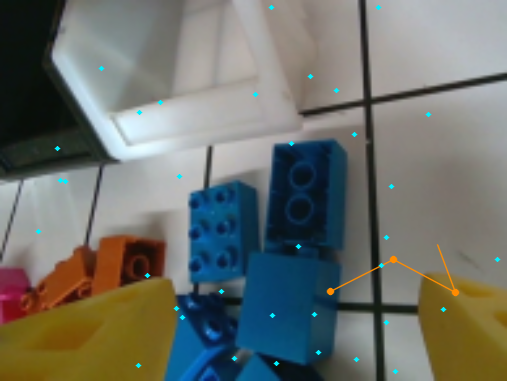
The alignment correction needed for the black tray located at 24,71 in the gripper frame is 20.8 cm to the left and 0.6 cm up.
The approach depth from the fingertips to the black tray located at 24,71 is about 21.9 cm.
